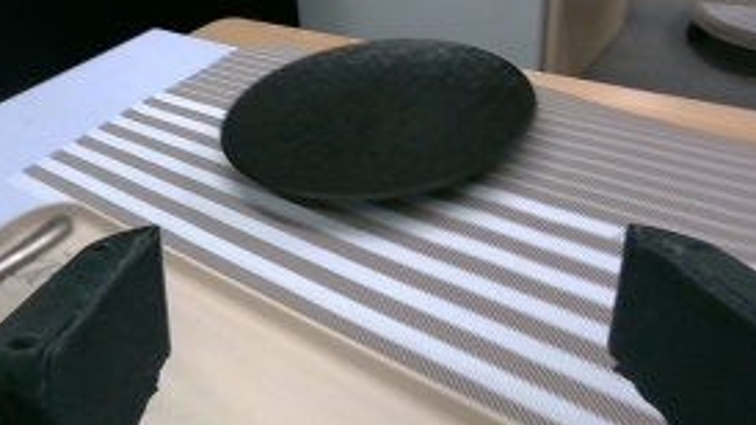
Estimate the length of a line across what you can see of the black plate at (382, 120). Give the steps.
True size ≈ 20.2 cm
Opposite edges: (221, 143), (533, 98)
Size in the image = √((533 − 221)² + (143 − 98)²) = 315 px
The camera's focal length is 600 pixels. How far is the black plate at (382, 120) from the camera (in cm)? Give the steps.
Depth = focal length × true size / size in the image = 600 × 20.2 / 315 = 38.5 cm
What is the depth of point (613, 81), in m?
1.617
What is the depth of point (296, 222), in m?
0.349
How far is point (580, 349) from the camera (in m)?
0.256
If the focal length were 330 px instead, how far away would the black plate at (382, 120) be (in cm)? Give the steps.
Depth = focal length × true size / size in the image = 330 × 20.2 / 315 = 21.2 cm
